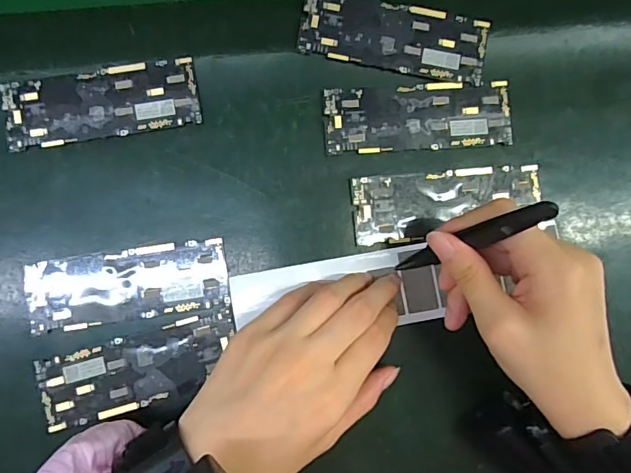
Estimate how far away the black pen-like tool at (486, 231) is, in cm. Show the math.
Opposite edges: (394, 269), (558, 207)
Actual span across the line of sight ≈ 9.6 cm
Span in the image = √((558 - 394)² + (269 - 207)²) = 175 px
Focal length ≈ 460 px
Depth = focal length · actual span / span in the image = 460 · 9.6 / 175 = 25.2 cm
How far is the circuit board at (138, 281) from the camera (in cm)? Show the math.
Opposite edges: (25, 301), (227, 271)
Actual span across the line of sight ≈ 13.0 cm
Span in the image = √((227 - 25)² + (301 - 271)²) = 204 px
Depth = focal length · actual span / span in the image = 460 · 13.0 / 204 = 29.3 cm
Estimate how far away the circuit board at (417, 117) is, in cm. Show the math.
Opposite edges: (323, 124), (510, 111)
Actual span across the line of sight ≈ 12.5 cm
Span in the image = √((510 - 323)² + (124 - 111)²) = 187 px
Depth = focal length · actual span / span in the image = 460 · 12.5 / 187 = 30.7 cm
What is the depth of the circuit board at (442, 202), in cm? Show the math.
Opposite edges: (351, 212), (541, 194)
Actual span across the line of sight ≈ 12.6 cm
Span in the image = √((541 - 351)² + (212 - 194)²) = 191 px
Depth = focal length · actual span / span in the image = 460 · 12.6 / 191 = 30.3 cm
